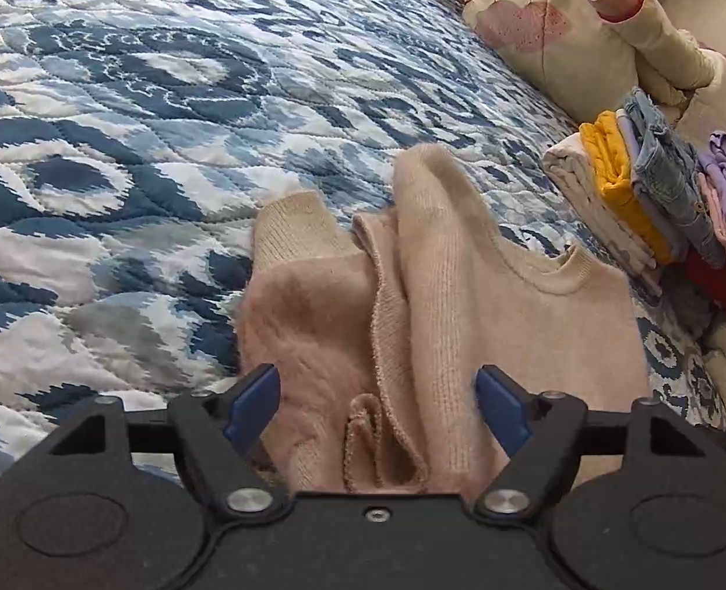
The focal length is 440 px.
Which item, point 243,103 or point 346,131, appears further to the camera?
point 346,131

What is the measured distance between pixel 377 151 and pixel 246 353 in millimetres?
231

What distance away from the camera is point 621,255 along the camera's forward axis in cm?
52.2

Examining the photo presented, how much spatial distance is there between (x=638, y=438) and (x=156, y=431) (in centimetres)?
10.4

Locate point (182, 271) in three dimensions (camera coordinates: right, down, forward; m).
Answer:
(-0.087, -0.011, 0.196)

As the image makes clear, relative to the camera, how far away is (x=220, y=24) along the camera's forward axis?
13.44 inches

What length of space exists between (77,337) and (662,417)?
0.663 ft

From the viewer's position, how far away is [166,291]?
0.187 m

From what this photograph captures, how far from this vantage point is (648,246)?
20.08 inches

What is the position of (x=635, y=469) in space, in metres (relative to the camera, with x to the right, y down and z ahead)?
(0.047, 0.031, 0.060)

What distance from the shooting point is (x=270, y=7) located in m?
0.412

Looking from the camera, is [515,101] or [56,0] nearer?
[56,0]

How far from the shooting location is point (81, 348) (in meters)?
0.153

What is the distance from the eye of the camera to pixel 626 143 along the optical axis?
0.488m

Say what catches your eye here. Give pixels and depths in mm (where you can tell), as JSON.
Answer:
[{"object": "blue quilt", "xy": [86, 90], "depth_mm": 220}, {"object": "beige sweater", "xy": [436, 294]}]

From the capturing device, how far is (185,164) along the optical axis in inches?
9.11

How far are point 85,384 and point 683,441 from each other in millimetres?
196

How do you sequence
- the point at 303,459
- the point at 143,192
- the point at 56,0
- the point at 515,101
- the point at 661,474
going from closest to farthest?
the point at 661,474, the point at 303,459, the point at 143,192, the point at 56,0, the point at 515,101
